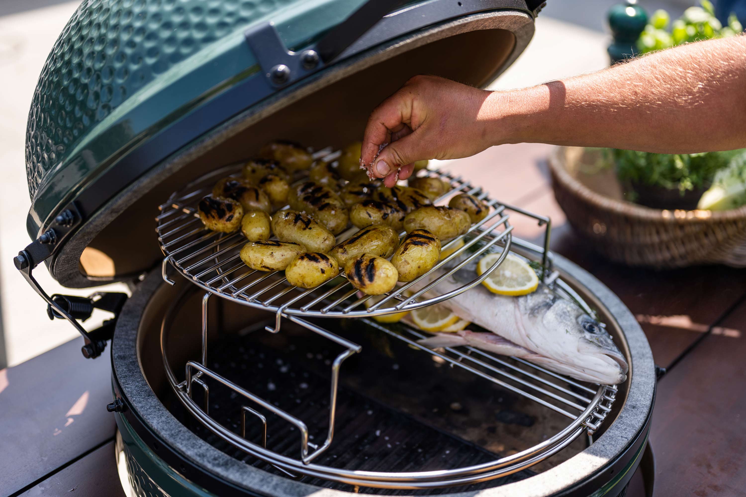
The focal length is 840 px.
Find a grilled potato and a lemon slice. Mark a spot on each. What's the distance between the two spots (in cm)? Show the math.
Grilled potato: pixel (367, 244), depth ≈ 67.7 cm
Lemon slice: pixel (508, 275), depth ≈ 75.0 cm
Difference in the image plane ≈ 12.9 cm
Depth difference = 75.0 − 67.7 = 7.3 cm
Straight-line distance = √(difference in the image plane² + depth difference²) = √(12.9² + 7.3²) = 14.8 cm
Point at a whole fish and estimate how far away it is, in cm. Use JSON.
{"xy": [532, 329], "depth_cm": 71.7}
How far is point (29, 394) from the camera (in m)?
0.796
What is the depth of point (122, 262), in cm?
79.2
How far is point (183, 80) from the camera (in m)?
0.541
